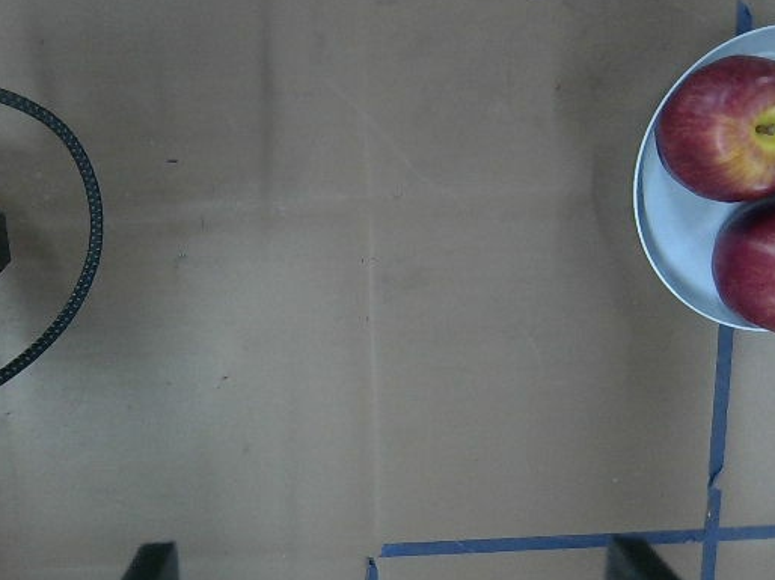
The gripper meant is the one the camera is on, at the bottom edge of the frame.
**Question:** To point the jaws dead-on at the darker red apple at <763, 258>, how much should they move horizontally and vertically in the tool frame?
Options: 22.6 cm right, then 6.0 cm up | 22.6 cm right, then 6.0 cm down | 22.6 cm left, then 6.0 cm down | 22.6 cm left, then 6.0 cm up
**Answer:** 22.6 cm right, then 6.0 cm up

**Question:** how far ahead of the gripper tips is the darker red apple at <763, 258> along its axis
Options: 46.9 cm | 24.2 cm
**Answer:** 24.2 cm

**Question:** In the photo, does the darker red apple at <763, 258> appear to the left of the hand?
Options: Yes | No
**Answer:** No

